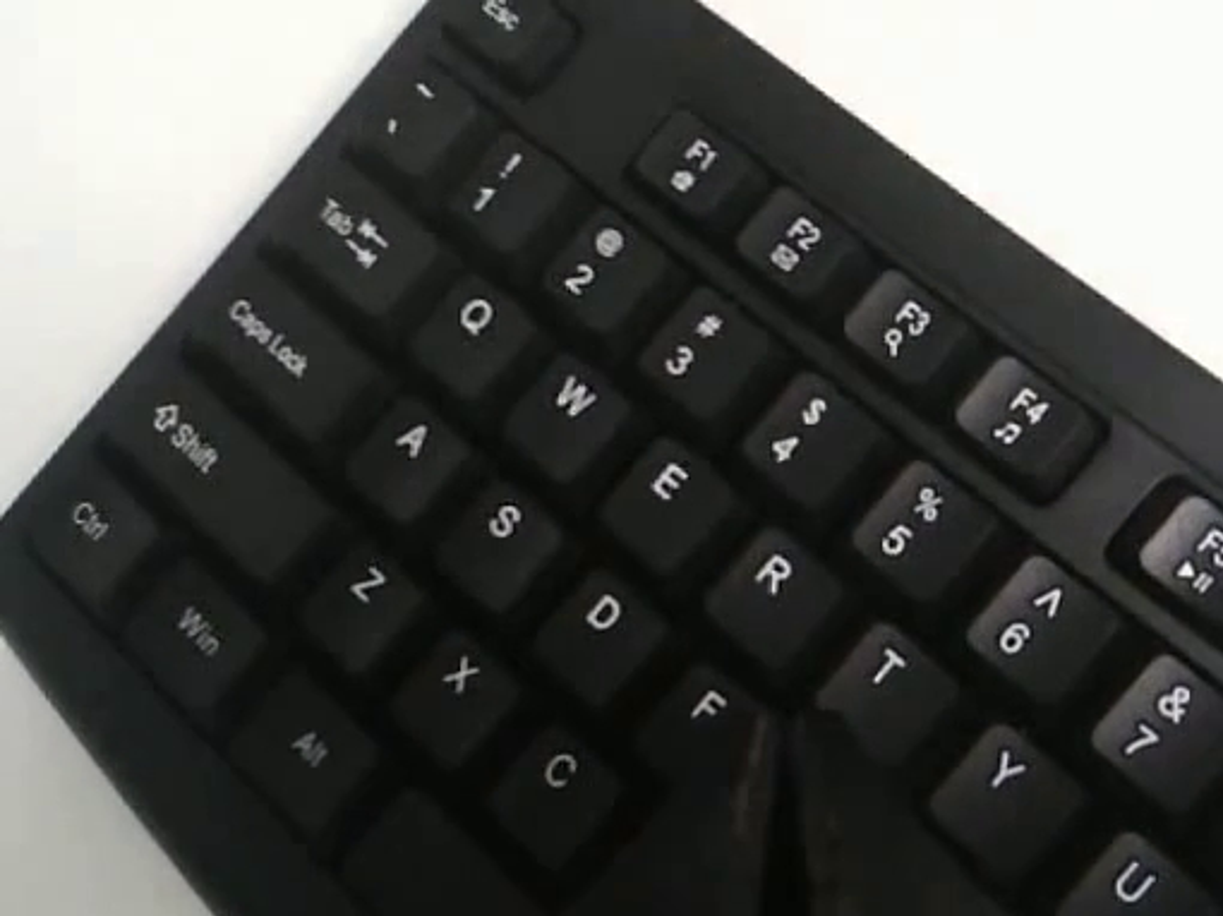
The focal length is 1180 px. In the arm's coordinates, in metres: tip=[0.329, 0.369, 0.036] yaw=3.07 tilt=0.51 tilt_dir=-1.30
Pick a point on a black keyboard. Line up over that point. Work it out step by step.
Black keyboard: at (579, 396)
Where the gripper would land: (815, 823)
Offset right in the image ~ -0.034 m
Offset up in the image ~ 0.057 m
Image right, in the arm's axes = (cos(yaw), sin(yaw)) = (cos(3.07), sin(3.07)) = (-0.997, 0.072)
Image up, in the arm's axes = (-sin(yaw), cos(yaw)) = (-0.072, -0.997)
Move = offset right * image right + offset up * image up = -0.034 * (-0.997, 0.072) + 0.057 * (-0.072, -0.997) = (0.030, -0.059) m
New position = tip + move = (0.329, 0.369) + (0.030, -0.059) = (0.359, 0.310) m
Distance to move = sqrt(0.030**2 + (-0.059)**2) = 0.066 m
Already lined up (within 0.02 m)? 0.066 >= 0.02, so no
